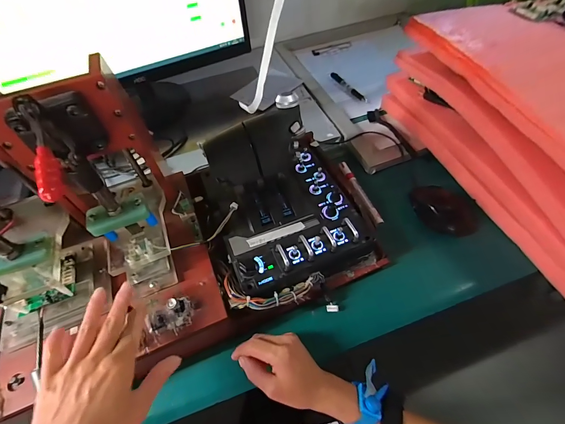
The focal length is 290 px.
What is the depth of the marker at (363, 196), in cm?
49.3
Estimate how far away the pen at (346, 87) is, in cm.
67.4
